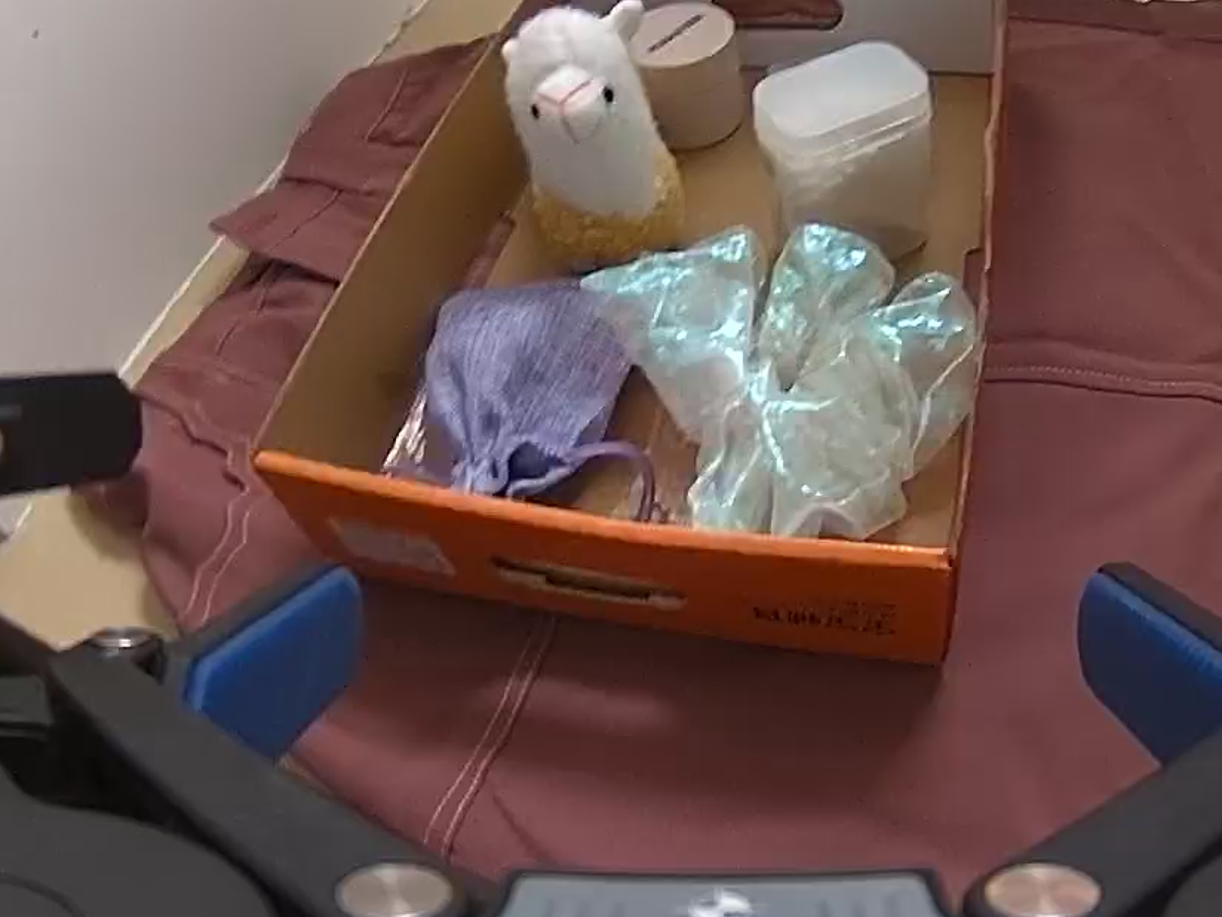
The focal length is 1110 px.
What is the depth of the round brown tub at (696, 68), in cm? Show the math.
Real size ≈ 7.0 cm
Opposite edges: (674, 3), (714, 144)
Apparent size = √((714 − 674)² + (144 − 3)²) = 147 px
Distance from the camera = focal length × real size ÷ apparent size = 1110 × 7.0 ÷ 147 = 52.9 cm
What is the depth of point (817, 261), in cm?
38.6
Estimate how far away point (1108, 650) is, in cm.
11.9
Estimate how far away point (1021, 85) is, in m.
0.514
